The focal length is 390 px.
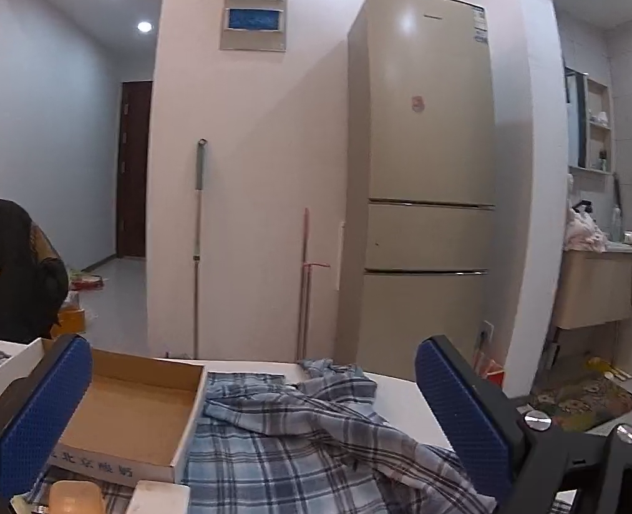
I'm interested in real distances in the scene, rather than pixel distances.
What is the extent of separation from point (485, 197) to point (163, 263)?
1.452 m

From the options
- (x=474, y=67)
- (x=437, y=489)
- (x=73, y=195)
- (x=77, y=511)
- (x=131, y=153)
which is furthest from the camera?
(x=131, y=153)

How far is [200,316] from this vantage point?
179.2cm

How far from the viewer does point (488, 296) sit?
1780 mm

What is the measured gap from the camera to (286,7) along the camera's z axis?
1.596m

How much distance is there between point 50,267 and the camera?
4.256 ft

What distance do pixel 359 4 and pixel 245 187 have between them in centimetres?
111.3

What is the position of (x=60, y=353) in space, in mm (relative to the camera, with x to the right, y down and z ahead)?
(-67, 27, 83)

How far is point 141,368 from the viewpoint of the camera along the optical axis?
42.8 centimetres

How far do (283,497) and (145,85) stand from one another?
4.720 meters

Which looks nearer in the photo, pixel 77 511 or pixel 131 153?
pixel 77 511

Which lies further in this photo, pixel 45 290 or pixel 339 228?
pixel 339 228

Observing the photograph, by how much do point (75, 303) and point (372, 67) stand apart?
7.187 feet

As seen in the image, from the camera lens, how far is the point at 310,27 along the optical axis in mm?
1631

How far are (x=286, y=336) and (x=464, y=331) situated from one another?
849mm

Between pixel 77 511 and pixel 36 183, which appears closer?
pixel 77 511

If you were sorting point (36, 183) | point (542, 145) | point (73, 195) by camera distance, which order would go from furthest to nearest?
point (73, 195)
point (36, 183)
point (542, 145)

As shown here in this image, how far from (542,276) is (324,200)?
1101 mm

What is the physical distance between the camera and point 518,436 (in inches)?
2.67

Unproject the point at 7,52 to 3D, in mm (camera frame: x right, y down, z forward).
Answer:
(-2036, -1376, 1683)

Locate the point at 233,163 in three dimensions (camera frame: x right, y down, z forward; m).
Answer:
(-0.375, -0.428, 1.703)

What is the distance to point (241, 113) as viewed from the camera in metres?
1.669

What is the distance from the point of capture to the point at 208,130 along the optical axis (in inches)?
65.52
